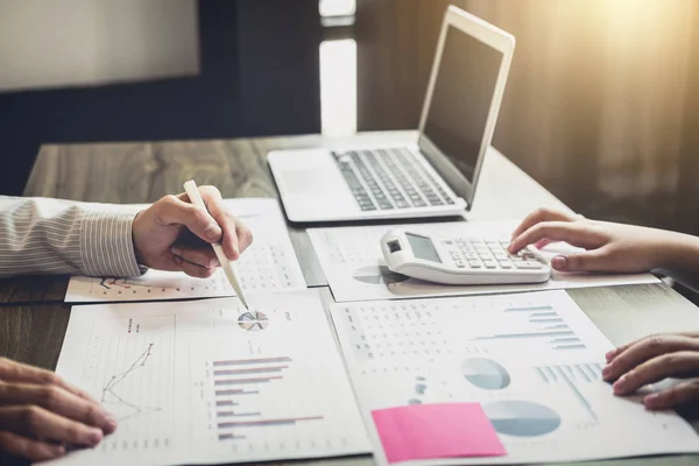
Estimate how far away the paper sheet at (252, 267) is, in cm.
115.0
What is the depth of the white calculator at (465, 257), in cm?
114.7
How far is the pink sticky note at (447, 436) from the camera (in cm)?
81.2
